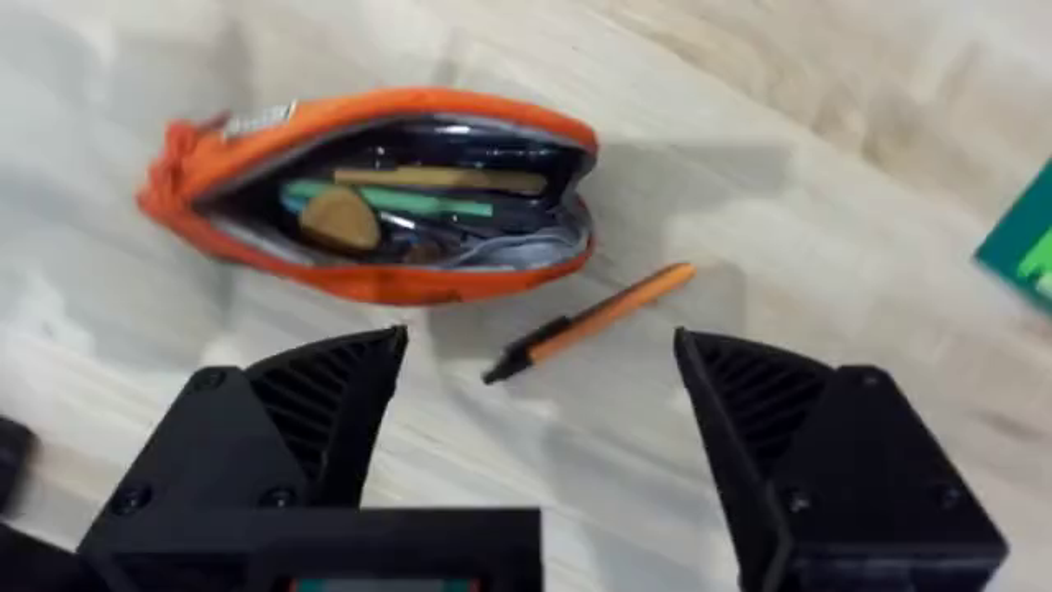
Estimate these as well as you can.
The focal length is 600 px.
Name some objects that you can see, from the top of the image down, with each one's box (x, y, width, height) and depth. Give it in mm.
orange pencil case: [138, 89, 460, 215], 254 mm
green pen: [281, 181, 214, 38], 308 mm
wooden round object: [299, 187, 82, 63], 313 mm
orange pen: [482, 263, 213, 122], 365 mm

